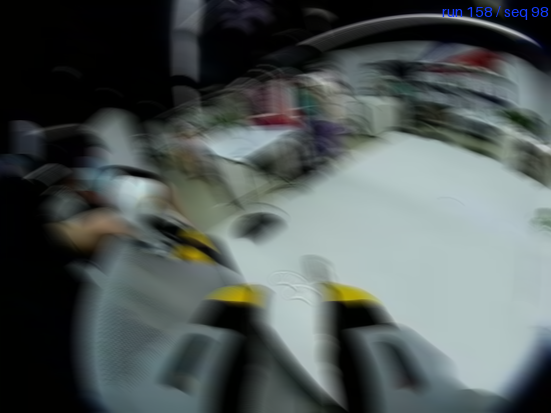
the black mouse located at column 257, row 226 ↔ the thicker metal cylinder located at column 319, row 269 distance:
24 cm
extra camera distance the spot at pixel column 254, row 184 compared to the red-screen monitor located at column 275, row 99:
139 cm
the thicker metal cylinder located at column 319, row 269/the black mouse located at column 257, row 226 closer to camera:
the thicker metal cylinder
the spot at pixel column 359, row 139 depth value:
290 cm
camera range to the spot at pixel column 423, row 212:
38 cm
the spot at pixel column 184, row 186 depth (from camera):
345 cm
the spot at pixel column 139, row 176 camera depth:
20 cm
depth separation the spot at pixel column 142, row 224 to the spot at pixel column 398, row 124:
248 cm
